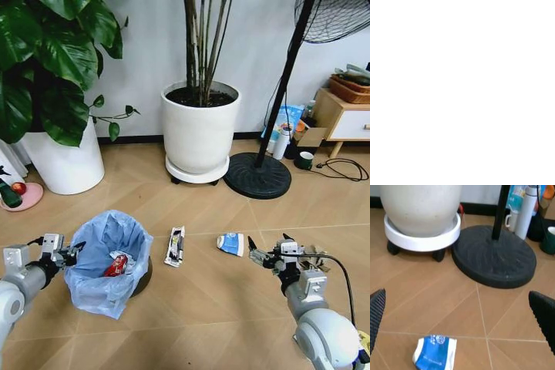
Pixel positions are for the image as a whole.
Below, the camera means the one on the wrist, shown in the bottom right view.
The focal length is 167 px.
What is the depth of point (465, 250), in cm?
80.1
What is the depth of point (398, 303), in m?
0.638
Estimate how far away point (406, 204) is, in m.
0.662
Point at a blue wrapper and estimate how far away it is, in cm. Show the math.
Pixel: (434, 359)
Opposite edges: (413, 354), (453, 364)
Span in pixels = sqrt((453 - 413)^2 + (364 - 354)^2) = 41 px
True span: about 11.1 cm
Depth = focal length * true span / span in pixels = 167 * 11.1 / 41 = 45.2 cm
